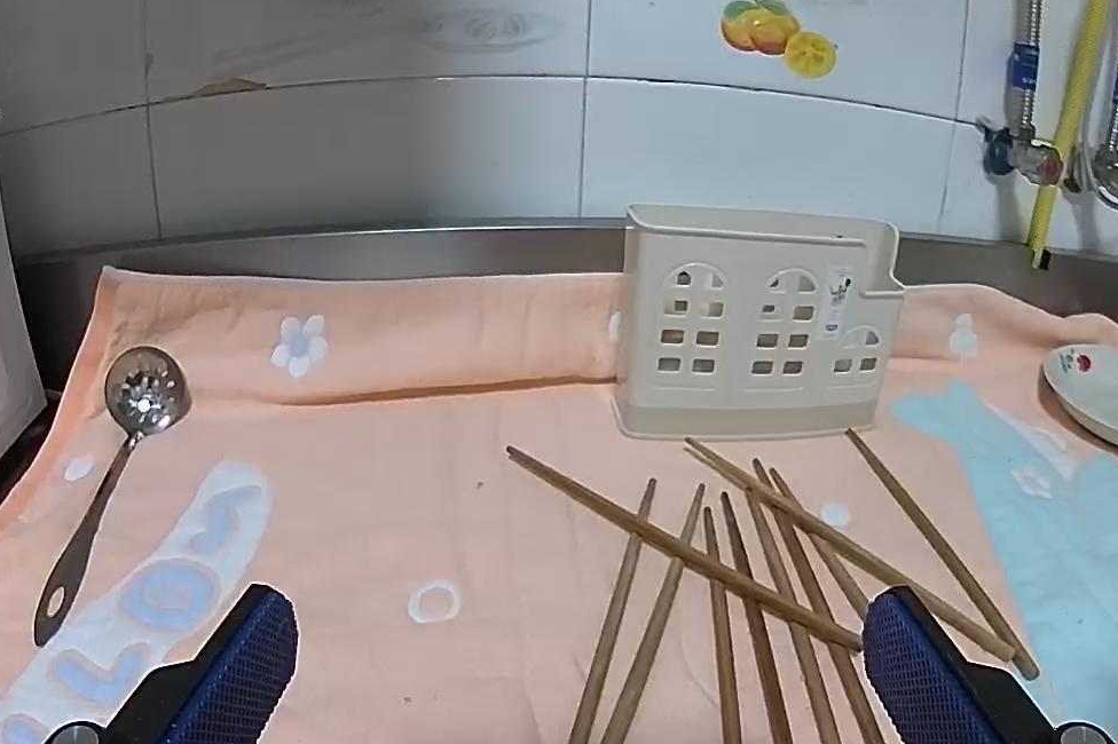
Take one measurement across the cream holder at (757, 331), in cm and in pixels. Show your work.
Real span ~ 15.4 cm
Edge pixels: (755, 437), (767, 212)
Apparent span = sqrt((767 - 755)**2 + (437 - 212)**2) = 225 px
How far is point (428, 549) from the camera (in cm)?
35.5
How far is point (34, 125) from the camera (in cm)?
40.4
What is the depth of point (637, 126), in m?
0.50
